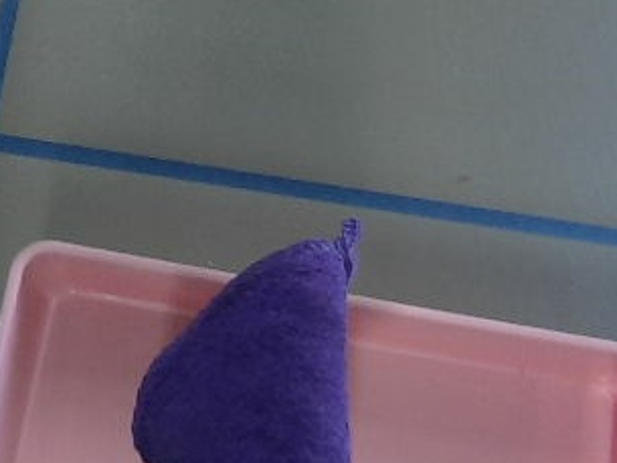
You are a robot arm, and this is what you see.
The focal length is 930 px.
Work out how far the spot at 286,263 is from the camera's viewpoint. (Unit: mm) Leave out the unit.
238
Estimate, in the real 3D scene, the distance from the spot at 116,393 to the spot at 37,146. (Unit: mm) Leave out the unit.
134
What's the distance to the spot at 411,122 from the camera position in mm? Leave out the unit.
524
